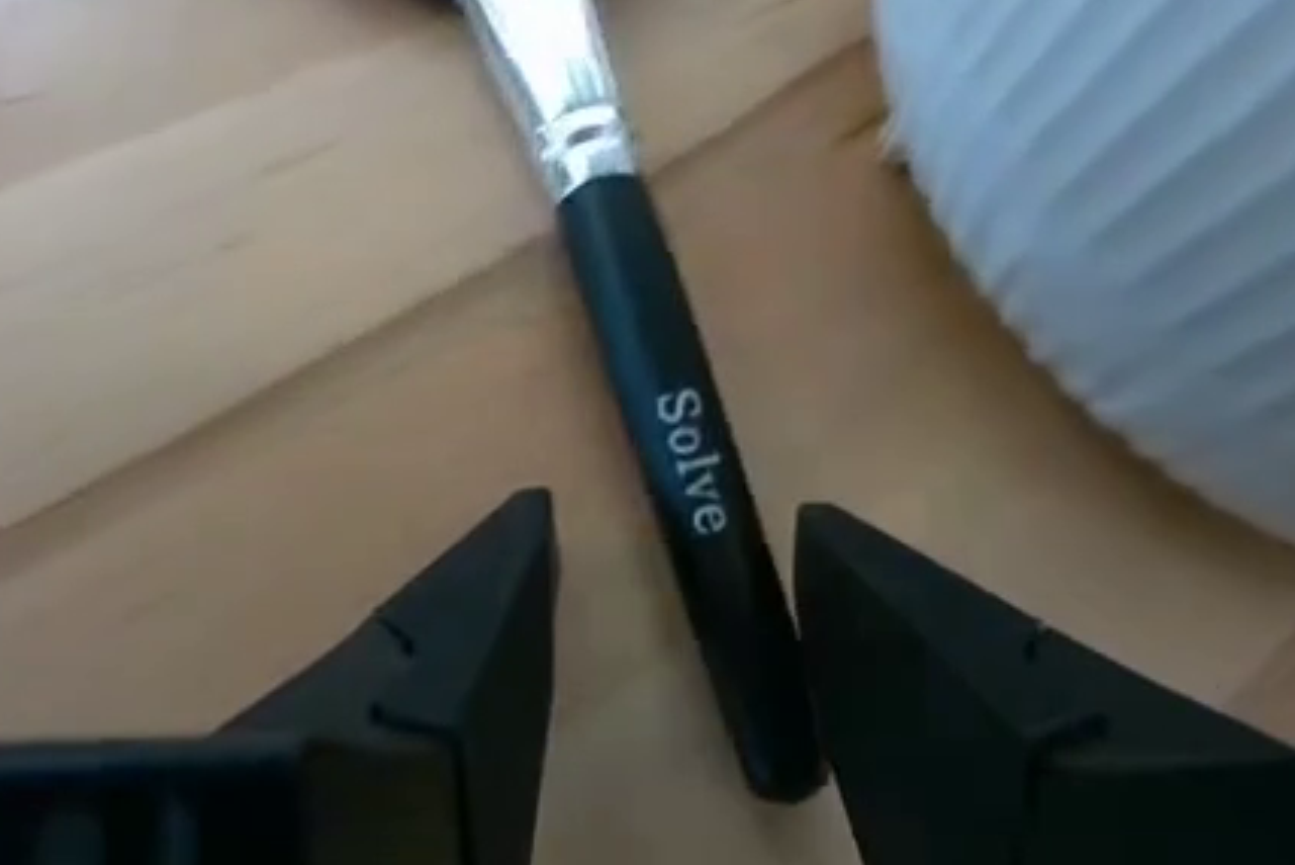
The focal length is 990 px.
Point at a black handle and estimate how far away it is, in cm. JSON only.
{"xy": [632, 332], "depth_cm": 11.3}
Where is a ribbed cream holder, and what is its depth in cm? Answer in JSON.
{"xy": [1254, 180], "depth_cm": 8.3}
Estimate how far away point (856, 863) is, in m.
0.104
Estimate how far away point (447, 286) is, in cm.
12.1
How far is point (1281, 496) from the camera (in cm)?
10.4
